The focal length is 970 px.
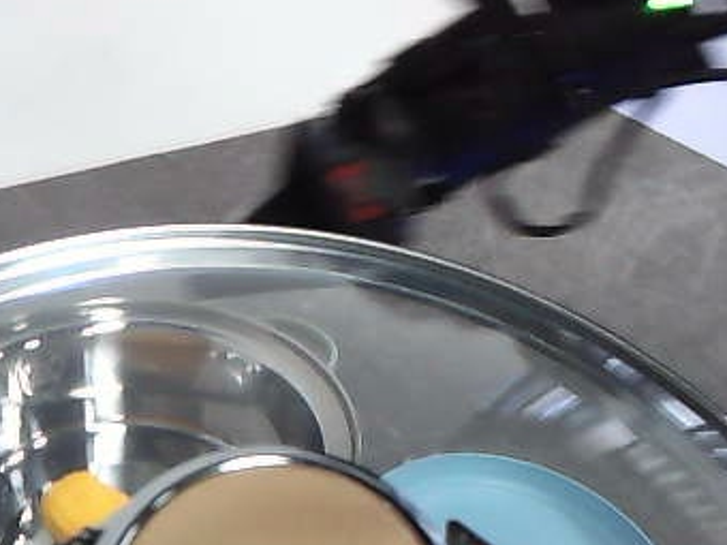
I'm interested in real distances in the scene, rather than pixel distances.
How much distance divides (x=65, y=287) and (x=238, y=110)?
0.804 meters

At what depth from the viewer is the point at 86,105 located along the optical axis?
3.116ft

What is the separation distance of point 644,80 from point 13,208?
0.665m

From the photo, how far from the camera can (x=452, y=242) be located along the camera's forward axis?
0.920 m

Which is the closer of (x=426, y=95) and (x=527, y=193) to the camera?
(x=426, y=95)

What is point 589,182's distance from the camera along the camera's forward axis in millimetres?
1050

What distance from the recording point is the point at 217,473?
0.361 feet

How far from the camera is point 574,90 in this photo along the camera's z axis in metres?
0.392

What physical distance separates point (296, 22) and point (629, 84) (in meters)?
0.719

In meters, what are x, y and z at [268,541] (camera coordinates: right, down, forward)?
(-0.010, 0.029, 0.103)

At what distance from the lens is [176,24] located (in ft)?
3.174

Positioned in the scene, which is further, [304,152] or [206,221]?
[206,221]

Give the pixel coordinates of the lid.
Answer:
[597, 426]

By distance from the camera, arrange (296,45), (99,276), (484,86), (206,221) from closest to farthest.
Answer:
(99,276)
(484,86)
(206,221)
(296,45)

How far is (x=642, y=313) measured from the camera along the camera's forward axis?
858mm

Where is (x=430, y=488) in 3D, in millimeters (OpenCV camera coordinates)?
(45, 144, 642)

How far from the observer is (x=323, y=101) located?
1.142 m

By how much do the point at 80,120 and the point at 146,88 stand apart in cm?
7.5
